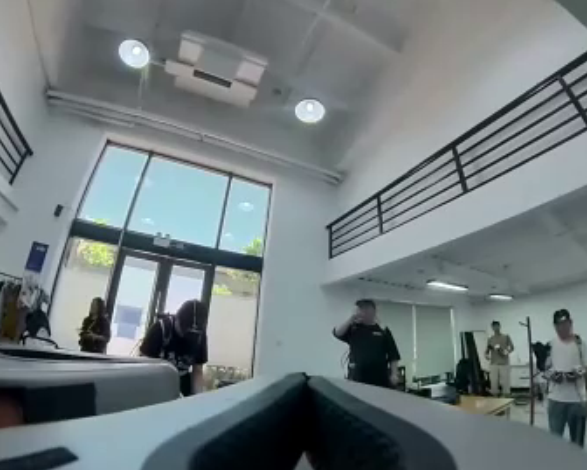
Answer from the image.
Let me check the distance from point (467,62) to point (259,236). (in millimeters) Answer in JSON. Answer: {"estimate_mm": 4158}
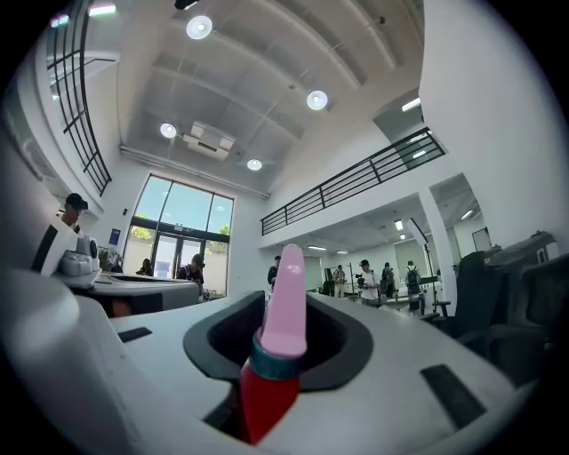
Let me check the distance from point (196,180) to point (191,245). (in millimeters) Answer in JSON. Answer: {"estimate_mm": 2203}
